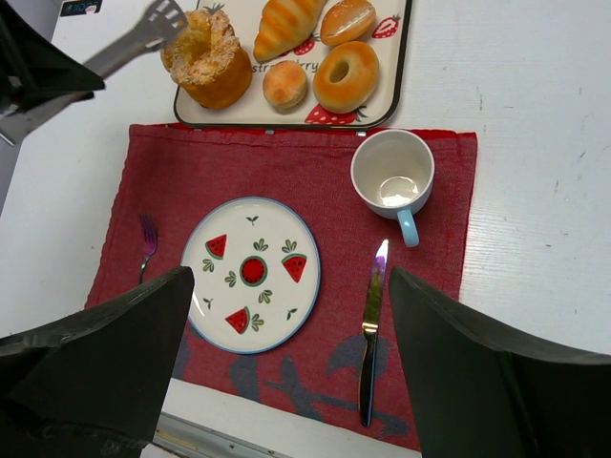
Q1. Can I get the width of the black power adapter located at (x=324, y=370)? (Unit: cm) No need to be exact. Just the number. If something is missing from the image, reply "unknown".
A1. unknown

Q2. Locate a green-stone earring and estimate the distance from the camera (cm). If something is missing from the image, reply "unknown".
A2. unknown

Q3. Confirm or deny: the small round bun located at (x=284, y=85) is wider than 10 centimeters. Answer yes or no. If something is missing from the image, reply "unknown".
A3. no

